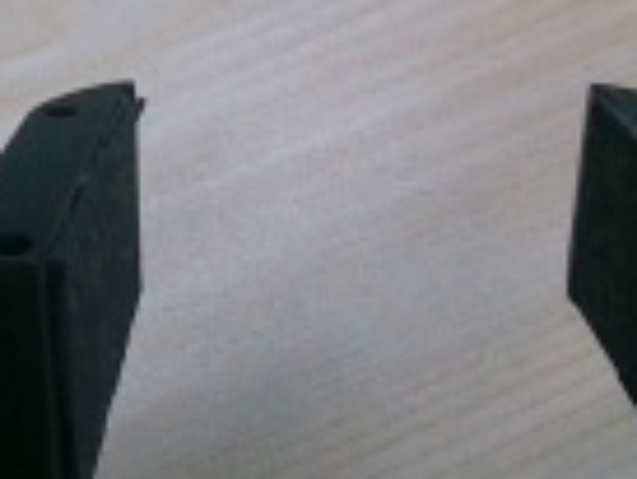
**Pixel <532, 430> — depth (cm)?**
Roughly 13.5 centimetres from the viewpoint.

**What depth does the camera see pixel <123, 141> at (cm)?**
Depth: 9.4 centimetres.

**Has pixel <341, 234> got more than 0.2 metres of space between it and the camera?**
no

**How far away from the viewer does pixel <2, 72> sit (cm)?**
The depth is 14.8 centimetres.

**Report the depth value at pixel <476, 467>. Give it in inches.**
About 5.2 inches.

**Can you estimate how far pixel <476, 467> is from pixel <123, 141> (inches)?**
Approximately 2.6 inches.

